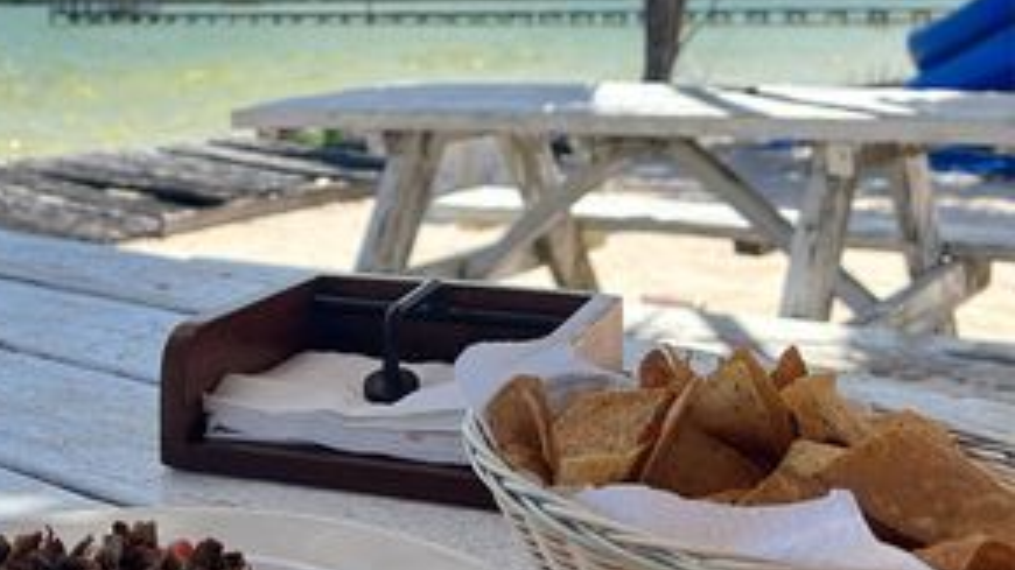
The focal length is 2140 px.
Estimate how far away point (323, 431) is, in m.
0.827
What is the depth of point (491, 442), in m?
0.654
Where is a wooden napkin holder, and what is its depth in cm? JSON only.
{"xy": [348, 333], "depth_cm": 96.2}
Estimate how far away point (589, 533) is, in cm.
57.5
